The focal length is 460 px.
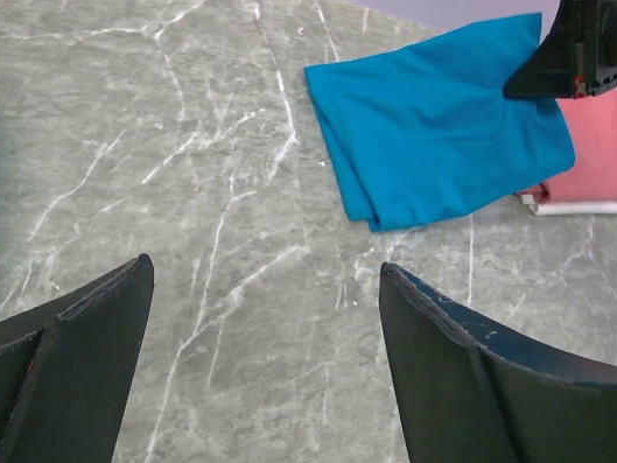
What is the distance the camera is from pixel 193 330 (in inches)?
14.57

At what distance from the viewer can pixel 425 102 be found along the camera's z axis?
1.711 feet

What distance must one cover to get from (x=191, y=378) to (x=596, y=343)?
51.0 centimetres

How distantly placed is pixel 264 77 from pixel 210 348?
1.024 ft

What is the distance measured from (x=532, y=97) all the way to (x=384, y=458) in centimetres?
38.0

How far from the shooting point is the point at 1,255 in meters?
0.33

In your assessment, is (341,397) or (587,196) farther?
(587,196)

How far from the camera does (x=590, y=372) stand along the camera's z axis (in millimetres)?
69

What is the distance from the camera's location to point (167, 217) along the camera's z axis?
39.9 cm

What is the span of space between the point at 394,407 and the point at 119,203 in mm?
307

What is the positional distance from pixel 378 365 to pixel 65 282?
28.2 cm

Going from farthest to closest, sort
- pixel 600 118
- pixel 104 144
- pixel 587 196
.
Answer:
pixel 600 118 → pixel 587 196 → pixel 104 144

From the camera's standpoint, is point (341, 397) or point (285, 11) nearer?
point (341, 397)

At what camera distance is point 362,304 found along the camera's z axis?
455 mm

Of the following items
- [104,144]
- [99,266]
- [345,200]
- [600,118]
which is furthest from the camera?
[600,118]

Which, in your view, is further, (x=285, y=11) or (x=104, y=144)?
(x=285, y=11)

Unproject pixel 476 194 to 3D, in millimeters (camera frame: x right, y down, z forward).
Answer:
(190, -43, 526)

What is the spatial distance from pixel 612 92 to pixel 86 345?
914mm

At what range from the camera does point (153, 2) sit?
1.607ft

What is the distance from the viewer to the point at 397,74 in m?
0.53

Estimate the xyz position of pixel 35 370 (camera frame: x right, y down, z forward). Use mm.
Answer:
(-49, 25, 79)

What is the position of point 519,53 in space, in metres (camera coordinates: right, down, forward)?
(0.221, -0.187, 0.482)

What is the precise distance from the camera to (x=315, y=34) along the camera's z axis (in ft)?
1.94
